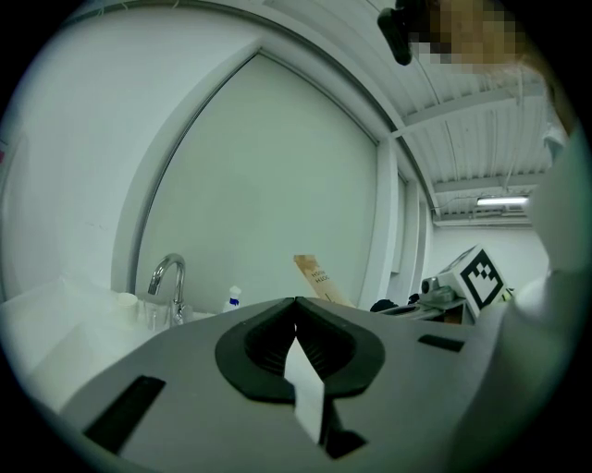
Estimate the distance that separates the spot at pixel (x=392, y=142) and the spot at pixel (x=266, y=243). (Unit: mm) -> approx. 1739 mm
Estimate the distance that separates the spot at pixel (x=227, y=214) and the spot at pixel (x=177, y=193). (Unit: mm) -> approx. 226 mm
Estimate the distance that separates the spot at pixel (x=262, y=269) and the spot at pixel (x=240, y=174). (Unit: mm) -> approx. 456 mm
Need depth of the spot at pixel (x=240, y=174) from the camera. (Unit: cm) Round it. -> approx. 58 cm
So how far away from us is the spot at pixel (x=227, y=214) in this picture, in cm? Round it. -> approx. 56 cm
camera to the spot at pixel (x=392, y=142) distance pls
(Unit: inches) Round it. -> approx. 48 in
